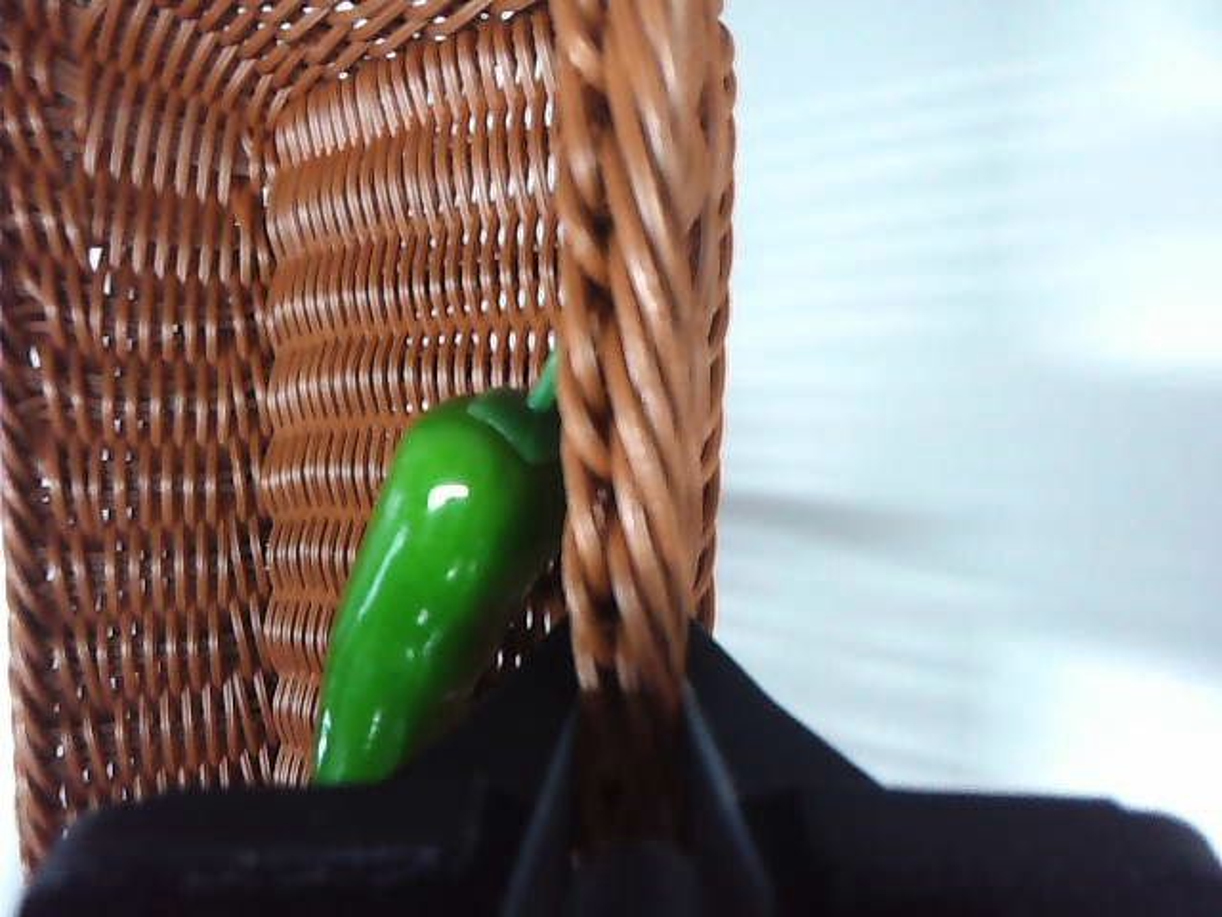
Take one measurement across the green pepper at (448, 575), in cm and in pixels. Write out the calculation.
Actual size ≈ 3.0 cm
Edges: (361, 543), (524, 603)
Size in the image = √((524 − 361)² + (603 − 543)²) = 174 px
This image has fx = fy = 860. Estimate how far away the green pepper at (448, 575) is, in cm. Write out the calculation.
Depth = focal length × actual size ÷ size in the image = 860 × 3.0 ÷ 174 = 14.8 cm
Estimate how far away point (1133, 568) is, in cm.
21.1
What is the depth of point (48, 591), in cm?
21.6
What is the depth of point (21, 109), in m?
0.211
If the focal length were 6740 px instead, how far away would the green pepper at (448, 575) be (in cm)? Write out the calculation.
Depth = focal length × actual size ÷ size in the image = 6740 × 3.0 ÷ 174 = 116.2 cm
